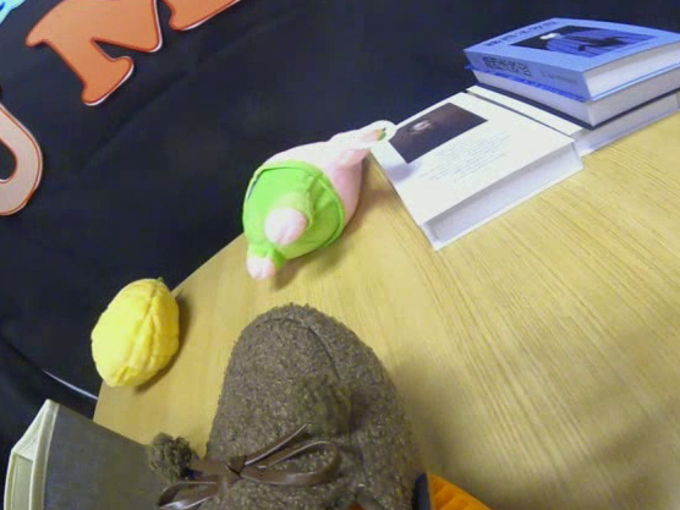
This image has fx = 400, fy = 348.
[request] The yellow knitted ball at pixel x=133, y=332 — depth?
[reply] Around 490 mm.
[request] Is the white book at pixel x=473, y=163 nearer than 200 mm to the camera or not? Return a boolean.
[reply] False
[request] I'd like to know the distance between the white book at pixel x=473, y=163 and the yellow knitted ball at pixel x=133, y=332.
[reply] Around 478 mm.
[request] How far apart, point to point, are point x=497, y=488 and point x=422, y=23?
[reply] Around 738 mm.
